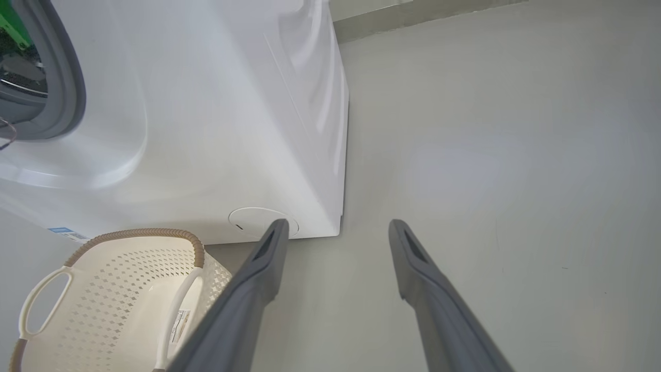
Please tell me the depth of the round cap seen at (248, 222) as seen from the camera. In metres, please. 0.398 metres
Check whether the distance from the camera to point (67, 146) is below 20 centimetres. No
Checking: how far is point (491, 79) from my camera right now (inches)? 21.4 inches
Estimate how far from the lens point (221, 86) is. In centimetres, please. 20.5 centimetres
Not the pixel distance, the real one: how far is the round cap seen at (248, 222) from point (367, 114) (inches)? 14.5 inches
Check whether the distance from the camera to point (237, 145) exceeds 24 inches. No
